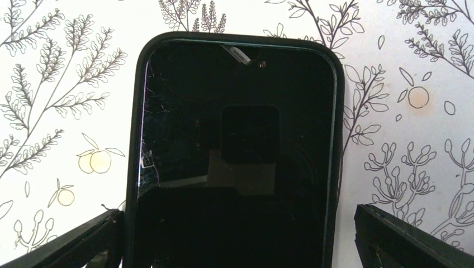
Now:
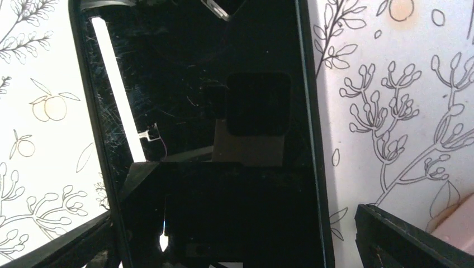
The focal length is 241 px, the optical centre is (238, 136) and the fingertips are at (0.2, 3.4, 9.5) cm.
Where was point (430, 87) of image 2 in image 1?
[444, 167]
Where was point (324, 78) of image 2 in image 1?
[351, 152]
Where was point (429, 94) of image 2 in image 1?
[443, 172]
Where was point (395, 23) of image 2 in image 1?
[413, 110]
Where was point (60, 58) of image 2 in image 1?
[112, 117]
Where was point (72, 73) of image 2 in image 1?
[121, 130]
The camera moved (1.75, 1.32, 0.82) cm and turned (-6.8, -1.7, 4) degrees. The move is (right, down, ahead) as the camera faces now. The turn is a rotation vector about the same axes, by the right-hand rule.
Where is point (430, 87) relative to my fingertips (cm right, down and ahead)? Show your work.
Same point in image 1: (444, 167)
Lens distortion: small
Without the rotation = (444, 167) rotated by (6.8, 1.7, -4) degrees = (456, 124)
Shift in y = 124 - 87 = 37 px
Pixels from centre = 124 - 136 = -12 px
Depth = (focal length × move down - pixels from centre × move ahead) / shift = (241 × 1.32 - (-12) × 0.82) / 37 = (318.12 - (-9.84)) / 37 = 327.96 / 37 = 8.9 cm
Right of the camera = (x - centre x) × depth / focal length = (430 - 238) × 8.9 / 241 = 7.1 cm
Down from the camera = (y - centre y) × depth / focal length = (87 - 136) × 8.9 / 241 = -1.8 cm
Offset = (right, down, depth) - fingertips = (7.1, -1.8, 8.9) - (0.2, 3.4, 9.5) = (6.9, -5.2, -0.6) cm
Would closing now pinch that exact spot? no
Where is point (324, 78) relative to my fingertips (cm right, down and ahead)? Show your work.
Same point in image 1: (351, 152)
Lens distortion: small
Without the rotation = (351, 152) rotated by (6.8, 1.7, -4) degrees = (360, 115)
Shift in y = 115 - 78 = 37 px
Pixels from centre = 115 - 136 = -21 px
Depth = (focal length × move down - pixels from centre × move ahead) / shift = (241 × 1.32 - (-21) × 0.82) / 37 = (318.12 - (-17.22)) / 37 = 335.34 / 37 = 9.1 cm
Right of the camera = (x - centre x) × depth / focal length = (324 - 238) × 9.1 / 241 = 3.2 cm
Down from the camera = (y - centre y) × depth / focal length = (78 - 136) × 9.1 / 241 = -2.2 cm
Offset = (right, down, depth) - fingertips = (3.2, -2.2, 9.1) - (0.2, 3.4, 9.5) = (3.0, -5.6, -0.4) cm
Would closing now pinch that exact spot? no
